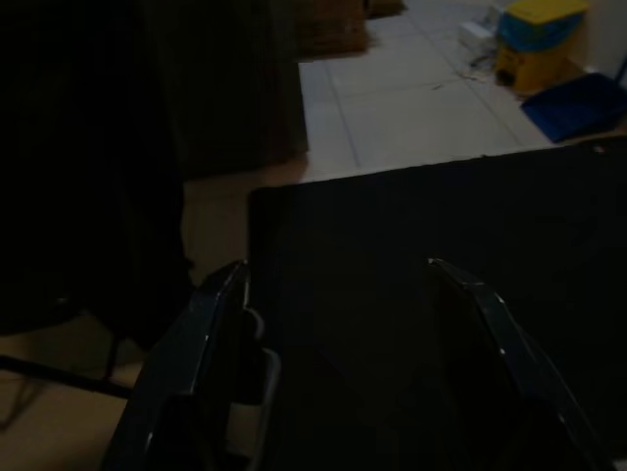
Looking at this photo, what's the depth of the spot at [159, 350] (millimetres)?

That's 74mm.

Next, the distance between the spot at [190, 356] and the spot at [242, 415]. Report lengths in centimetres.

Just about 77.0cm.

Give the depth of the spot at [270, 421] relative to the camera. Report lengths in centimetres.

It's about 80.1cm away.

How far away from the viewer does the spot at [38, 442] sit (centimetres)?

I'd estimate 83.8cm.

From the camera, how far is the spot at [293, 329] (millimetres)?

It's about 928mm away.

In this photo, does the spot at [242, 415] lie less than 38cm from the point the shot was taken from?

No

